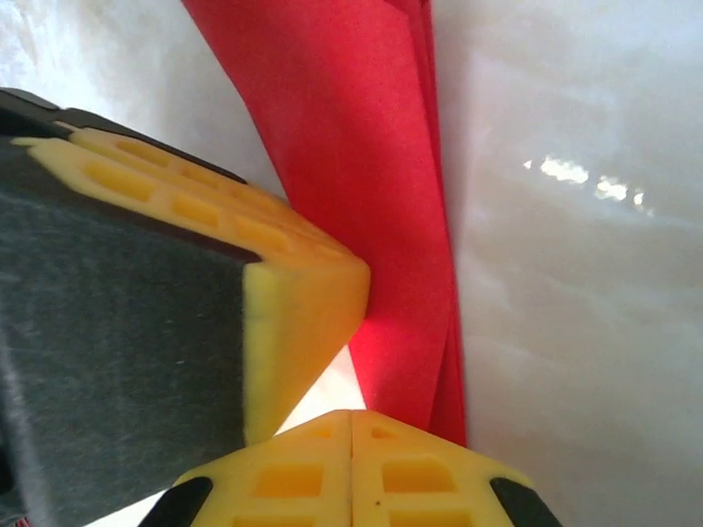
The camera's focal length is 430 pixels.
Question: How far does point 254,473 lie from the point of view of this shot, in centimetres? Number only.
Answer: 6.6

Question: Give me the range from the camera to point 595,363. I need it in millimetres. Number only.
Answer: 71

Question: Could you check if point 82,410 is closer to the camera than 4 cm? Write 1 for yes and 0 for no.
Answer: 0

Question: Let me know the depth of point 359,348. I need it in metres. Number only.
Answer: 0.101

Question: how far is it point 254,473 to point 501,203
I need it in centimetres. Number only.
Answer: 6.1

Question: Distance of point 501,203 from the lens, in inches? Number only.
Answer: 3.0

